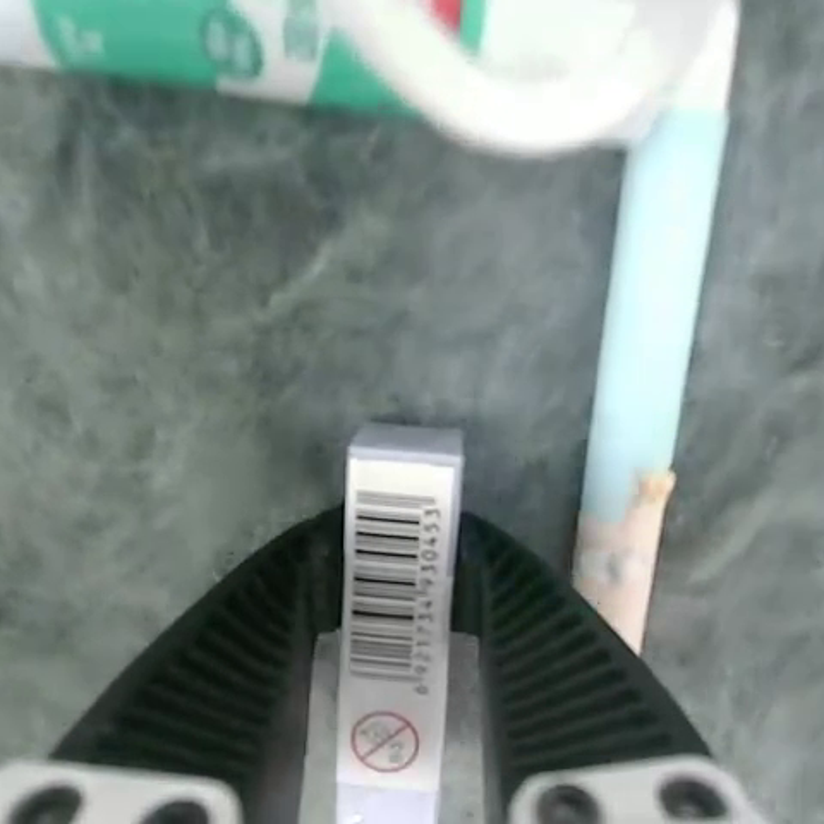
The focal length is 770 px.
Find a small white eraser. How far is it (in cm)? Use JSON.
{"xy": [402, 471], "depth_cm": 10.7}
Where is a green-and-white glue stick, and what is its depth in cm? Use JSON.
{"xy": [139, 43], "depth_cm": 9.2}
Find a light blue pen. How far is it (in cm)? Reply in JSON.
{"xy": [648, 327], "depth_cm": 10.8}
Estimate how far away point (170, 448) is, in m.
0.120
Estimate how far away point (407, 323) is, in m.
0.115
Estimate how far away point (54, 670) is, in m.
0.130
